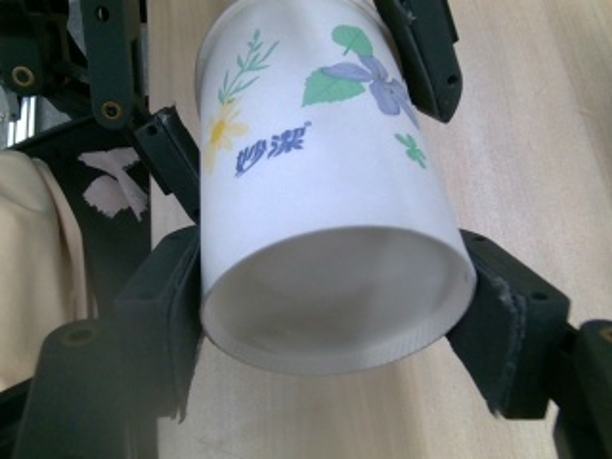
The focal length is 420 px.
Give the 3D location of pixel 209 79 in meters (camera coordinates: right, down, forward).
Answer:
(-0.021, -0.033, 0.090)

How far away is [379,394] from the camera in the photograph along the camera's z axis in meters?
0.159

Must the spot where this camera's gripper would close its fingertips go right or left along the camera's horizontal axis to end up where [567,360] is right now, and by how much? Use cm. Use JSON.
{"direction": "right", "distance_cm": 3.8}

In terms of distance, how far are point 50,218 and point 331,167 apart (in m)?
0.256

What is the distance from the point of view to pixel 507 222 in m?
0.165

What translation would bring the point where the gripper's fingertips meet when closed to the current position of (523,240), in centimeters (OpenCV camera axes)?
(8.0, -0.2, 5.0)

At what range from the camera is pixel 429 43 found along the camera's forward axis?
113 mm

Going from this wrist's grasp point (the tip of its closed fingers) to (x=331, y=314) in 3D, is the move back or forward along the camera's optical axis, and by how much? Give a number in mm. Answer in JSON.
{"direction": "back", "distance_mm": 36}

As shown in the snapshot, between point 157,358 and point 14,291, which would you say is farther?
point 14,291

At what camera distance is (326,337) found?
8.2 cm

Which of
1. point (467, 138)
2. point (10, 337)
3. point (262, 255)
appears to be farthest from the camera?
point (10, 337)

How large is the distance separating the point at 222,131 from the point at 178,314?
1.31 inches

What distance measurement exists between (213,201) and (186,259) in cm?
1.2

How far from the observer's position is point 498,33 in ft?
0.604

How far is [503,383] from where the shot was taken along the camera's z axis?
0.239ft

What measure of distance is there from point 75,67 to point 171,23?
138 millimetres

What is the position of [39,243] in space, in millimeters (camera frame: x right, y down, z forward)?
(-160, 9, 240)

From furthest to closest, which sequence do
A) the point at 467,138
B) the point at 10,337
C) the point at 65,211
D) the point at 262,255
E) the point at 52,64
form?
1. the point at 65,211
2. the point at 10,337
3. the point at 467,138
4. the point at 52,64
5. the point at 262,255

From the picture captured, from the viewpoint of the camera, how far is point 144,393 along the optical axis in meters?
0.064

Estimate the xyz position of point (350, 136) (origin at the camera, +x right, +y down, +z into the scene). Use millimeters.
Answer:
(7, -14, 65)

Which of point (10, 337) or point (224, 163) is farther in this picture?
point (10, 337)

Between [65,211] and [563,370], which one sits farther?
[65,211]

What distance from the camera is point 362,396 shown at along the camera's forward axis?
160 millimetres

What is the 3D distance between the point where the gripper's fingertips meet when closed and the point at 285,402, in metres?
0.082

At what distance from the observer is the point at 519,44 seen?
181mm

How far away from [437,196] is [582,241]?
0.120 metres

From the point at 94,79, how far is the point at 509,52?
0.165 meters
